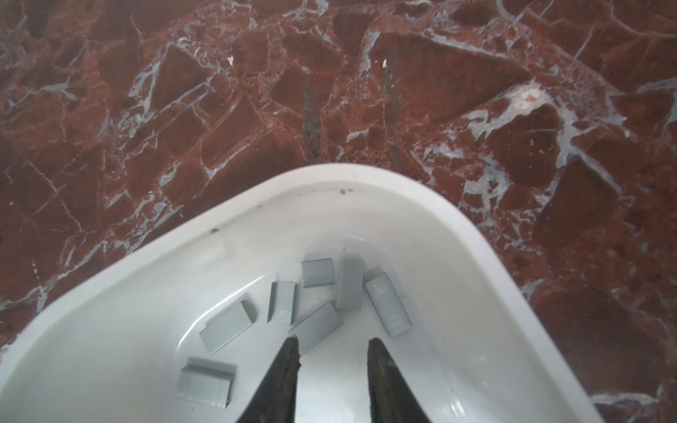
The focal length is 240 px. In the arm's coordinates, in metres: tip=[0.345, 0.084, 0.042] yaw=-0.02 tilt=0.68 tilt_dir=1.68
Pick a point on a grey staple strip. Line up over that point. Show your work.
Grey staple strip: pixel (384, 297)
Where the gripper would land: (333, 330)
Error right in the picture ~ 0.026 m
Error up in the picture ~ 0.016 m
Picture right, in the arm's axes = (cos(yaw), sin(yaw)) = (cos(-0.02), sin(-0.02)) = (1.000, -0.020)
Picture up, in the arm's axes = (-sin(yaw), cos(yaw)) = (0.020, 1.000)
Move = error right * picture right + error up * picture up = 0.026 * (1.000, -0.020) + 0.016 * (0.020, 1.000) = (0.026, 0.015) m
Goal = tip + move = (0.345, 0.084) + (0.026, 0.015) = (0.371, 0.099) m
Length of the move = sqrt(0.026**2 + 0.015**2) = 0.030 m
Lined up already (within 0.02 m)? 0.030 >= 0.02, so no
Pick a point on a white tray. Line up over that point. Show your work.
White tray: pixel (92, 365)
Where the gripper would land: (333, 330)
Error right in the picture ~ -0.096 m
Error up in the picture ~ -0.006 m
Picture right, in the arm's axes = (cos(yaw), sin(yaw)) = (cos(-0.02), sin(-0.02)) = (1.000, -0.020)
Picture up, in the arm's axes = (-sin(yaw), cos(yaw)) = (0.020, 1.000)
Move = error right * picture right + error up * picture up = -0.096 * (1.000, -0.020) + (-0.006) * (0.020, 1.000) = (-0.096, -0.004) m
Goal = tip + move = (0.345, 0.084) + (-0.096, -0.004) = (0.249, 0.080) m
Length of the move = sqrt((-0.096)**2 + (-0.004)**2) = 0.096 m
Lined up already (within 0.02 m)? 0.096 >= 0.02, so no
